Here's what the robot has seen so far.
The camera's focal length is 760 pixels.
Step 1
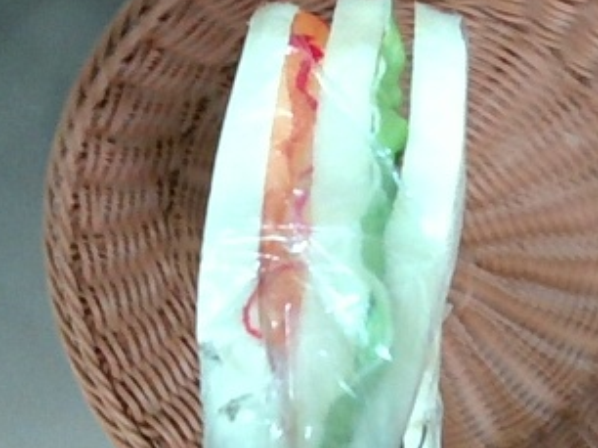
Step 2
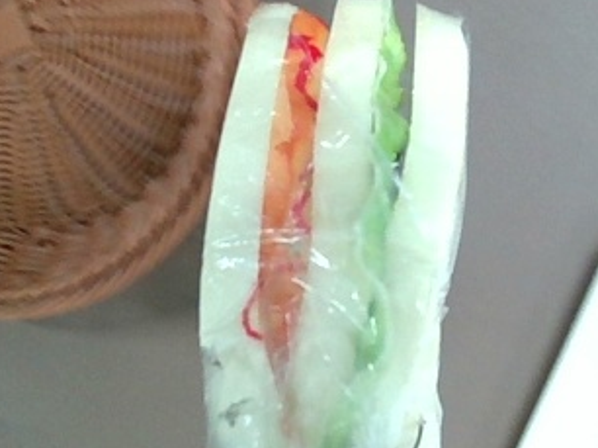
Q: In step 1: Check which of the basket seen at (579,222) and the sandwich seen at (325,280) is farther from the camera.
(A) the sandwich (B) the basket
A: B
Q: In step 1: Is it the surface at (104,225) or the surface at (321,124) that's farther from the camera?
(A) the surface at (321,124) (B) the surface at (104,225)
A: B
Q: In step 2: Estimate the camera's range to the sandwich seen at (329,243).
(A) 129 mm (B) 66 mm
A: A
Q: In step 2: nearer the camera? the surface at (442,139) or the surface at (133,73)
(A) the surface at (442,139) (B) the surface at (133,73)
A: A
